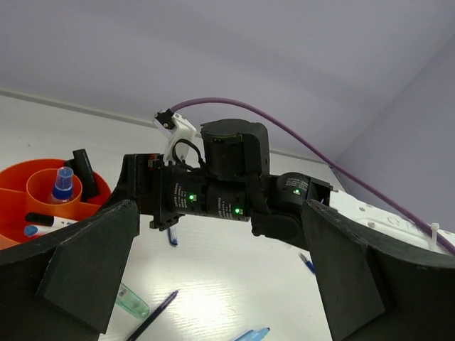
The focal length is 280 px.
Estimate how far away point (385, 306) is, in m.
0.072
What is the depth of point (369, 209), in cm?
31.1
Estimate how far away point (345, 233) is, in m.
0.096
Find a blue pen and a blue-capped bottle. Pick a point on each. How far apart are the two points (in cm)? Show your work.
Blue pen: pixel (303, 258), depth ≈ 63.9 cm
Blue-capped bottle: pixel (62, 191), depth ≈ 35.3 cm
Difference across the image ≈ 42.2 cm
Depth difference = 63.9 - 35.3 = 28.6 cm
Distance = sqrt(difference across the image^2 + depth difference^2) = sqrt(42.2^2 + 28.6^2) = 51.0 cm
